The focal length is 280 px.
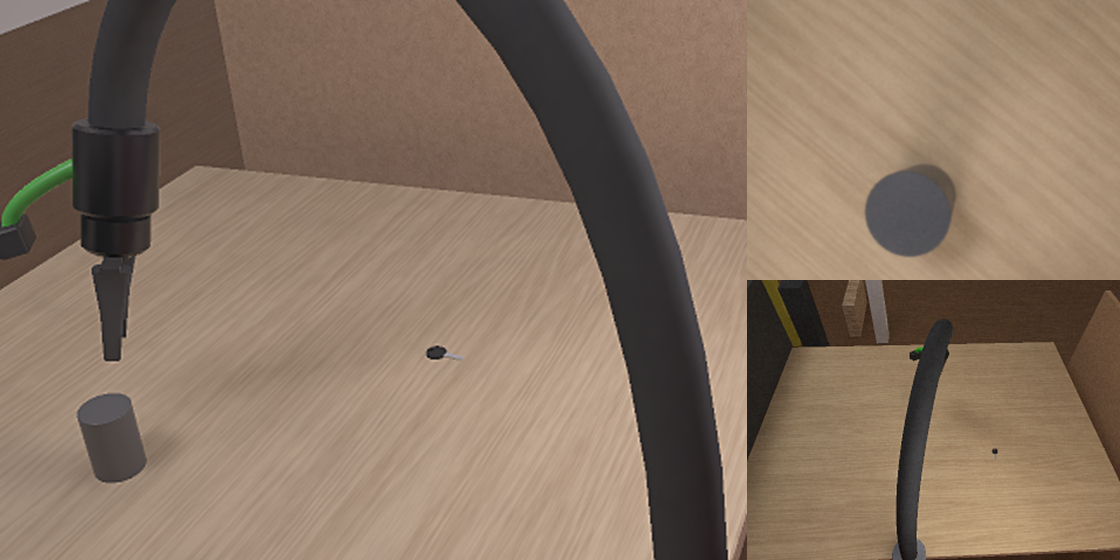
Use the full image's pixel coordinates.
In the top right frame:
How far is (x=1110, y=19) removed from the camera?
197 mm

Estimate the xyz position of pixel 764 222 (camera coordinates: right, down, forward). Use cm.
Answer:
(-14.4, 7.1, 22.3)

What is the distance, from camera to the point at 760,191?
0.224 meters

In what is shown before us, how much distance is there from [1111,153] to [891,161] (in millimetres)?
154

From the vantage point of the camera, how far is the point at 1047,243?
0.642ft

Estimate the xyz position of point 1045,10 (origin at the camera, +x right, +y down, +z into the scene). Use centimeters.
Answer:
(7.2, -8.2, 20.2)

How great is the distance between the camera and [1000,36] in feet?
0.673

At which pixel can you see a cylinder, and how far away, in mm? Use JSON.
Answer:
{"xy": [910, 210], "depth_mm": 145}

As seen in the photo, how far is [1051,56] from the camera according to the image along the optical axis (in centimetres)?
20.1

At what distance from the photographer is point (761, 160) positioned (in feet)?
0.736

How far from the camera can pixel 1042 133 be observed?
199 millimetres

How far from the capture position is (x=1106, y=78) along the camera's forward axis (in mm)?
196
